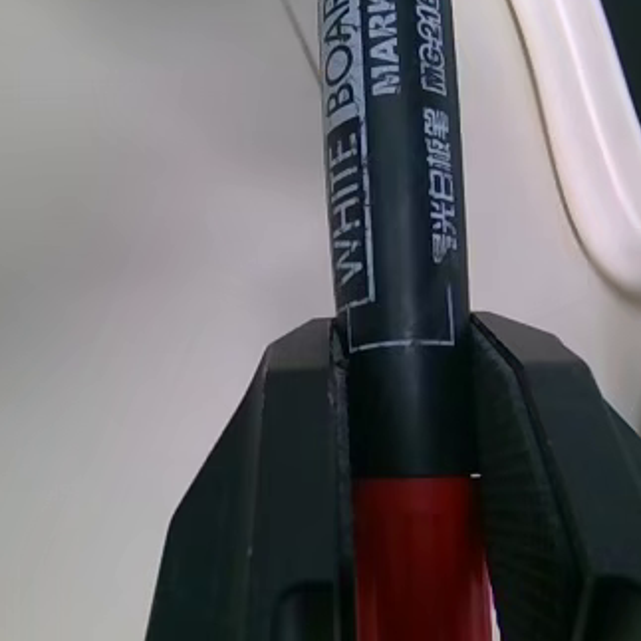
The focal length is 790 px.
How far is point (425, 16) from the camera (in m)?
0.096
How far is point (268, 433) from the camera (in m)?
0.071
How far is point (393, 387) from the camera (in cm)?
8.9
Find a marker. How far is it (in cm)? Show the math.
Location: (387, 54)
Opposite edges: (337, 295), (468, 288)
Size in pixels = √((468 - 337)² + (295 - 288)²) = 131 px
Real size ≈ 1.6 cm
Distance = focal length · real size / size in pixels = 790 · 1.6 / 131 = 9.6 cm
